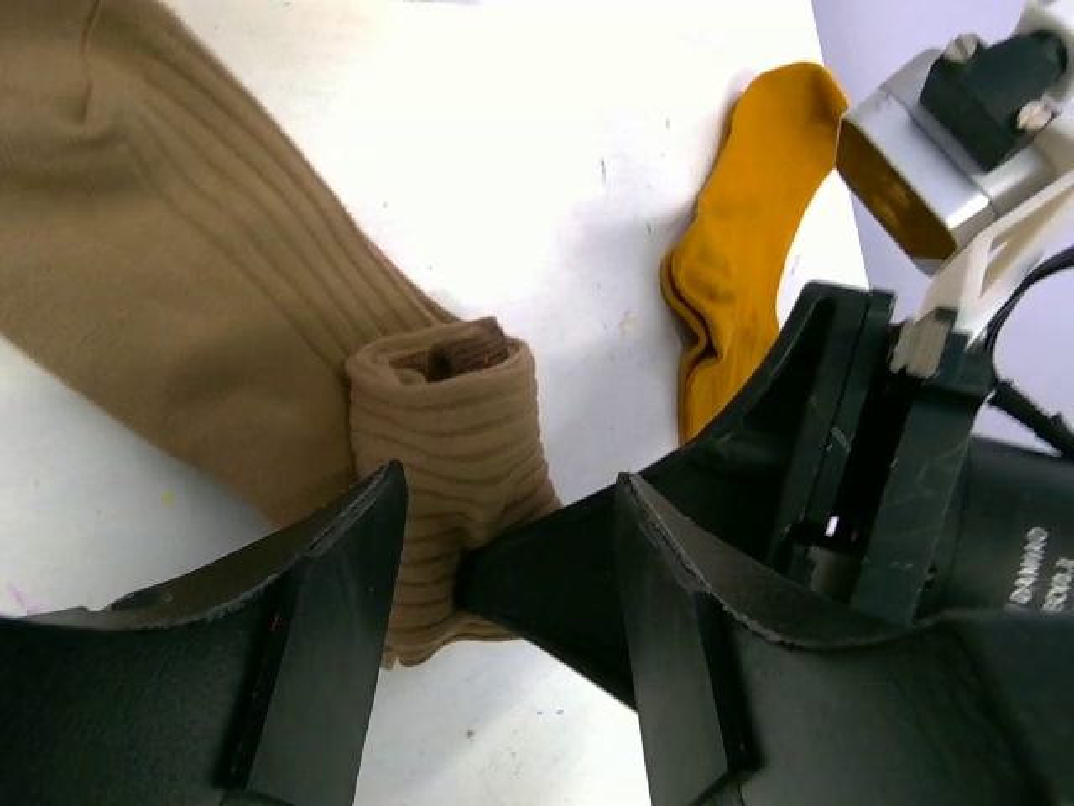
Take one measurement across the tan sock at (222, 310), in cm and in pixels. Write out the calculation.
Physical span ≈ 7.4 cm
Opposite edges: (120, 419), (331, 195)
Span in the image = √((331 − 120)² + (419 − 195)²) = 308 px
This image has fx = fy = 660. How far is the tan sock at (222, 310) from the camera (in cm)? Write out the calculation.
Depth = focal length × physical span ÷ span in the image = 660 × 7.4 ÷ 308 = 15.9 cm
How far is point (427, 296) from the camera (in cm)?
19.6
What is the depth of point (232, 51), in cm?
16.7
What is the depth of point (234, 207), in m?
0.155
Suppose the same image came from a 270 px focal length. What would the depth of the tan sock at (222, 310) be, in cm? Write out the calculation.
Depth = focal length × physical span ÷ span in the image = 270 × 7.4 ÷ 308 = 6.5 cm
